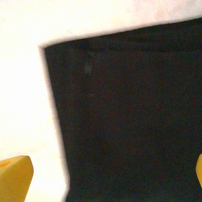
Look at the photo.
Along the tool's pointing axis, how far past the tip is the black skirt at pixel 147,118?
9.4 centimetres.
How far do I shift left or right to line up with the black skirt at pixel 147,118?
Right by 3.9 centimetres.
